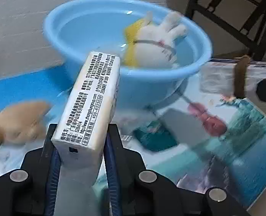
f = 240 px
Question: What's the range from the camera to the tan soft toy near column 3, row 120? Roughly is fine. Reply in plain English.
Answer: That's 230 mm.

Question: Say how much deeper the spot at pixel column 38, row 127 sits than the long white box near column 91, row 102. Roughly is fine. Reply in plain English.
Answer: Roughly 138 mm.

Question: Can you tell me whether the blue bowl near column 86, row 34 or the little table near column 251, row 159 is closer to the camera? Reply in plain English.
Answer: The little table is in front.

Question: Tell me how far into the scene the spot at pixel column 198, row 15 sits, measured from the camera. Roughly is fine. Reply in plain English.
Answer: It's 1168 mm away.

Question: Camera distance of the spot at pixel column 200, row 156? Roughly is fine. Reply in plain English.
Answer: I'd estimate 305 mm.

